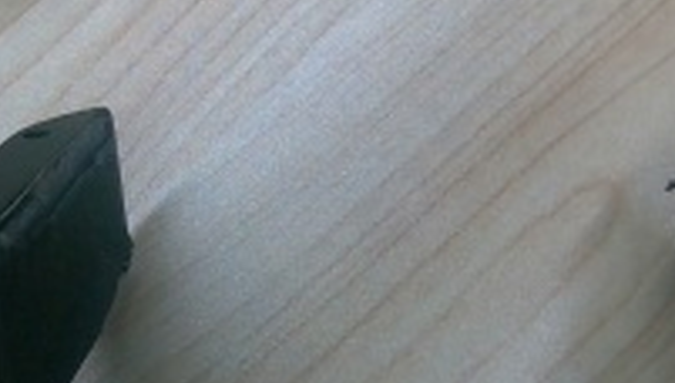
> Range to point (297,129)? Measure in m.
0.110 m
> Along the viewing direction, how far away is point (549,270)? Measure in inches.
4.0 in
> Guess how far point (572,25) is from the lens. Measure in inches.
4.5 in
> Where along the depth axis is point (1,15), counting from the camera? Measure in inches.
4.7 in
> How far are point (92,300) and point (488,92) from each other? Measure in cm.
6.4 cm
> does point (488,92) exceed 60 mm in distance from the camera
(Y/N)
Y
